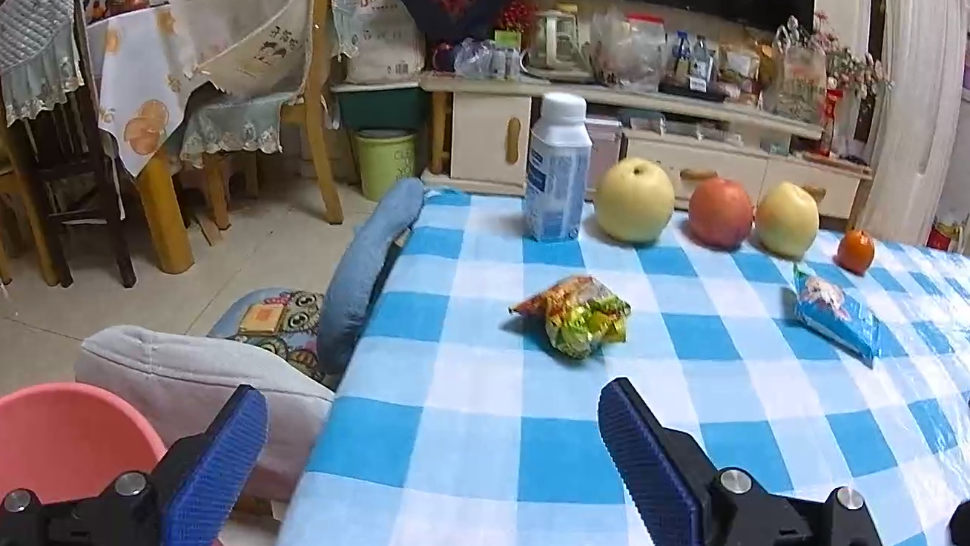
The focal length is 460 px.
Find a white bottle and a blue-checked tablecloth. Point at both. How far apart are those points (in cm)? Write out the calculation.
White bottle: pixel (558, 170), depth: about 38.6 cm
Blue-checked tablecloth: pixel (514, 485), depth: about 20.6 cm
Gap across the image: about 20.6 cm
Depth gap = 38.6 - 20.6 = 18.0 cm
Total distance = sqrt(gap across the image^2 + depth gap^2) = sqrt(20.6^2 + 18.0^2) = 27.4 cm
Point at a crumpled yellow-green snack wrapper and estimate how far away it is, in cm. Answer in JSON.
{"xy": [577, 316], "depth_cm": 27.6}
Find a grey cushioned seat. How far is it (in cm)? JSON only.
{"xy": [195, 374], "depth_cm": 26.3}
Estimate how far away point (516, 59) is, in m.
1.248
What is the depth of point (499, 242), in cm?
42.3
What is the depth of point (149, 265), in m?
1.272
